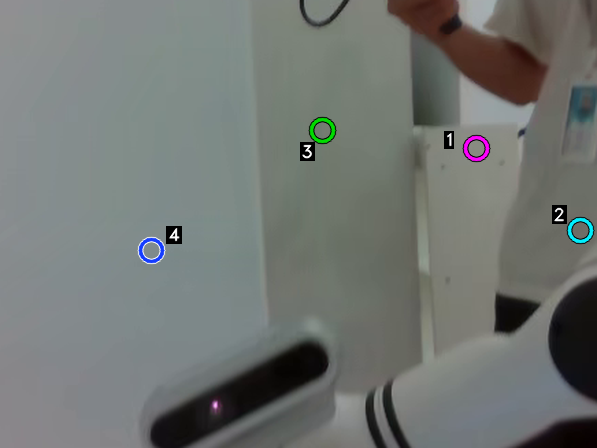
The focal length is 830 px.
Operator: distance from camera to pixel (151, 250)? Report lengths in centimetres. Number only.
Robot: 73.6
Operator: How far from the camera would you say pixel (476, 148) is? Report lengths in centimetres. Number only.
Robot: 181.2
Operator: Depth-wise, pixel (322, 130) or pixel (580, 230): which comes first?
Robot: pixel (580, 230)
